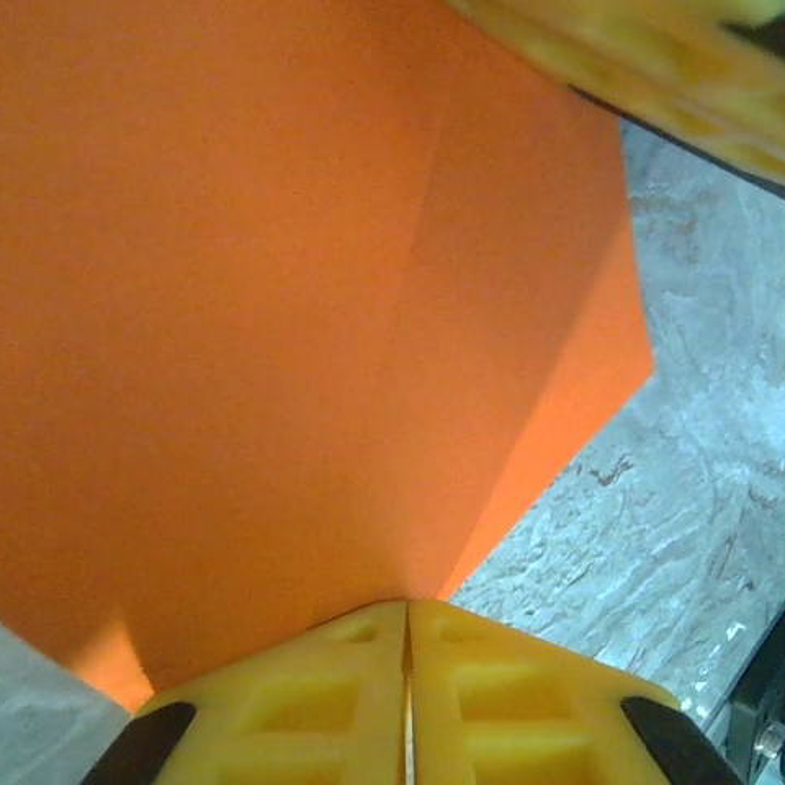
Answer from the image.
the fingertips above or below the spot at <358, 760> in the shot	above
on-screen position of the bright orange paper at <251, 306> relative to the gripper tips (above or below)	above
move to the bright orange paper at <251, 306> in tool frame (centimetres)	1.5 left, 5.2 up, 0.9 back
